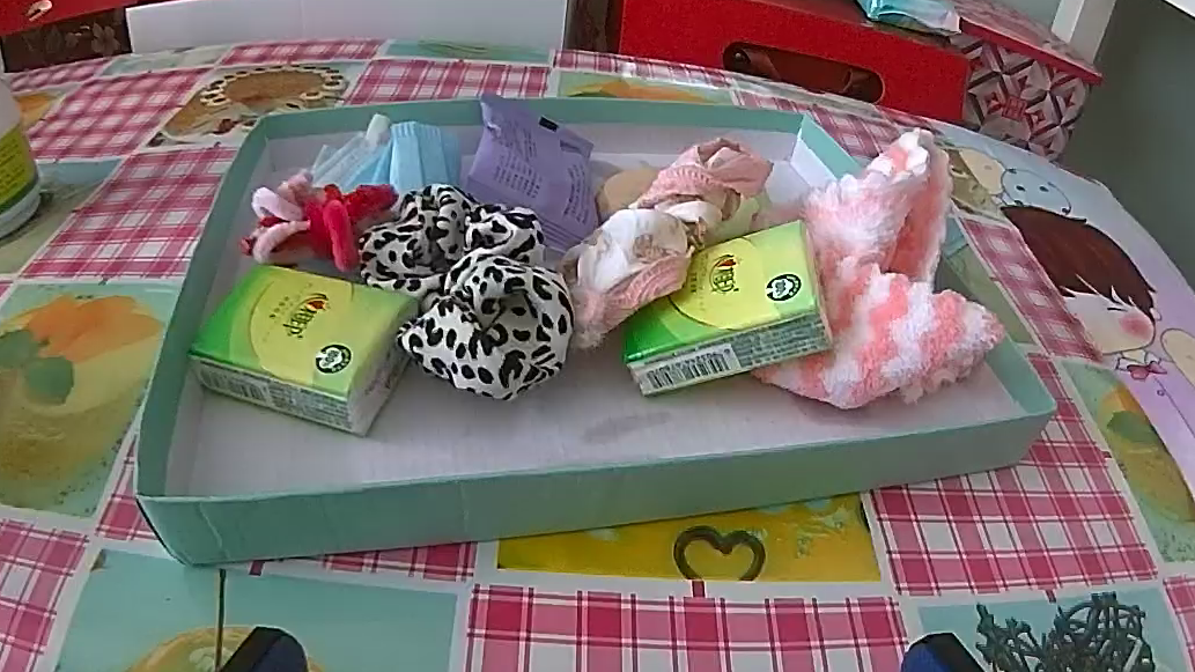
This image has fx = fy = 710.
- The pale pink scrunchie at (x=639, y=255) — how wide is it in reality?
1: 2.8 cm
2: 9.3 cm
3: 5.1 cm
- 1
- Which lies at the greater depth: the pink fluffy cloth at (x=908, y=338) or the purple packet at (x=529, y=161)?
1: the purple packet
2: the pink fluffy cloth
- 1
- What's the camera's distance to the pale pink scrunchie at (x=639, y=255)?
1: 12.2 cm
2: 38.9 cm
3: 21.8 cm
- 3
